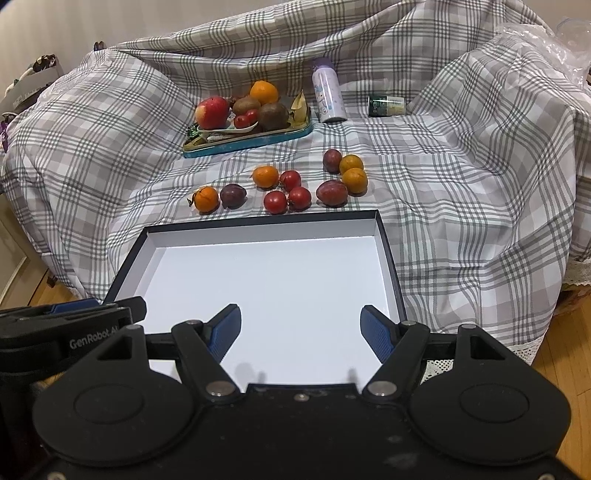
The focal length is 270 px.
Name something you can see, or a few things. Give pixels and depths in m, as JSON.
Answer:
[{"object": "white bottle", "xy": [328, 92], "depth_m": 0.579}, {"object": "small jar", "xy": [386, 105], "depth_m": 0.592}, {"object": "teal tray", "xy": [251, 142], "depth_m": 0.547}]

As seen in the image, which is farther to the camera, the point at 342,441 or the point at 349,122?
the point at 349,122

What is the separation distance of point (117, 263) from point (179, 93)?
1.702 ft

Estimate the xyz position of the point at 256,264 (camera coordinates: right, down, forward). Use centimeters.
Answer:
(-5.8, 2.5, 33.9)

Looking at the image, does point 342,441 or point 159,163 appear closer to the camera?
point 342,441

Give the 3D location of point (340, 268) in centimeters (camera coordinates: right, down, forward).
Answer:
(4.3, 2.8, 32.2)

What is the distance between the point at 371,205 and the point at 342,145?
7.59 inches

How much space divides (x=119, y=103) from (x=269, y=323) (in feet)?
2.050

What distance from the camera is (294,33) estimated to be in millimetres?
546

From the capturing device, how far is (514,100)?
0.892 feet

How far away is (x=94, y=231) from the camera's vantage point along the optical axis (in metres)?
0.447

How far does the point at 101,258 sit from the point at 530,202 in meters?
0.725

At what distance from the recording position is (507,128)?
0.292m

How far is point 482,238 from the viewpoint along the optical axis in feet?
1.107

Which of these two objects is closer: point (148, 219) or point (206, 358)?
point (206, 358)

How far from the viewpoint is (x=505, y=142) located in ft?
1.018

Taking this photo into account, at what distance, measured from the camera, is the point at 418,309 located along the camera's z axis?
308 millimetres

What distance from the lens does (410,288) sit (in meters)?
0.326
